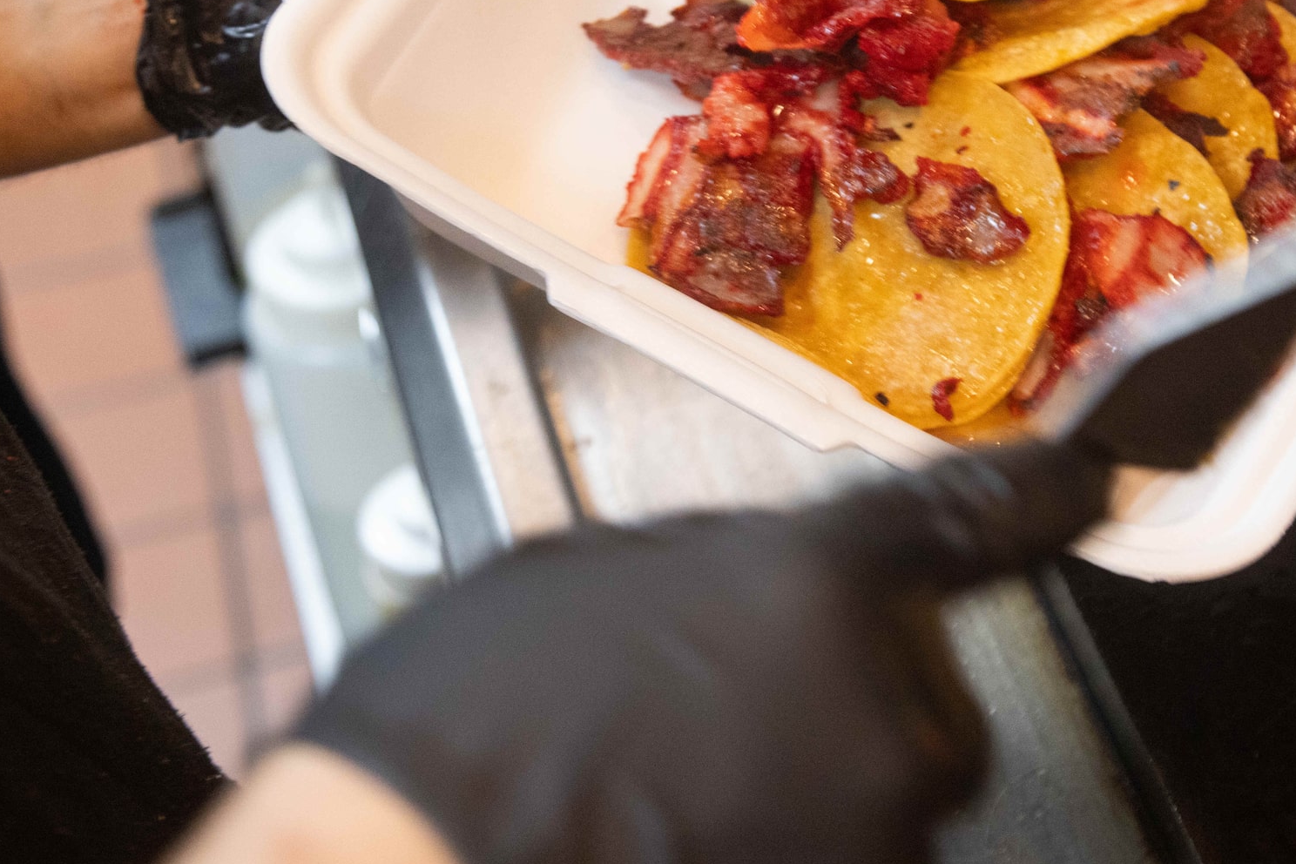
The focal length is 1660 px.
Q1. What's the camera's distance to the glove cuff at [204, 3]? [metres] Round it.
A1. 0.43 m from the camera.

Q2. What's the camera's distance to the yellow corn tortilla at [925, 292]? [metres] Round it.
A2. 0.37 m from the camera.

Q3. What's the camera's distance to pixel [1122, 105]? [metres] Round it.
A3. 0.39 m from the camera.

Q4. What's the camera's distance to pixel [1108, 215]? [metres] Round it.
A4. 0.38 m from the camera.

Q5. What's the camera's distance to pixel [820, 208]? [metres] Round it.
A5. 0.39 m from the camera.

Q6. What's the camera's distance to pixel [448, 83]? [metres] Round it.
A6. 0.40 m from the camera.

